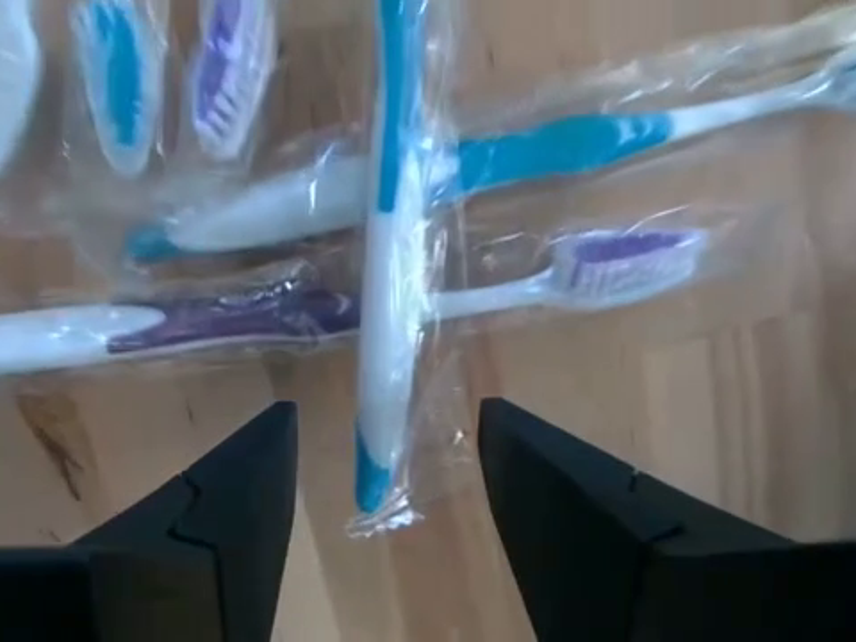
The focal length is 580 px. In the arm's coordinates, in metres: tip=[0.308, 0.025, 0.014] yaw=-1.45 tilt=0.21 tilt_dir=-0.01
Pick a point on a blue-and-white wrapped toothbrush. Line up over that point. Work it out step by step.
Blue-and-white wrapped toothbrush: pixel (375, 270)
Where the gripper would land: (399, 418)
Gap right in the image ≈ -0.006 m
Gap up in the image ≈ 0.028 m
Image right, in the arm's axes = (cos(yaw), sin(yaw)) = (cos(-1.45), sin(-1.45)) = (0.121, -0.993)
Image up, in the arm's axes = (-sin(yaw), cos(yaw)) = (0.993, 0.121)
Move = gap right * image right + gap up * image up = -0.006 * (0.121, -0.993) + 0.028 * (0.993, 0.121) = (0.027, 0.009) m
New position = tip + move = (0.308, 0.025) + (0.027, 0.009) = (0.335, 0.034) m
Length of the move = sqrt(0.027^2 + 0.009^2) = 0.028 m
Lined up already (within 0.02 m)? 0.028 >= 0.02, so no
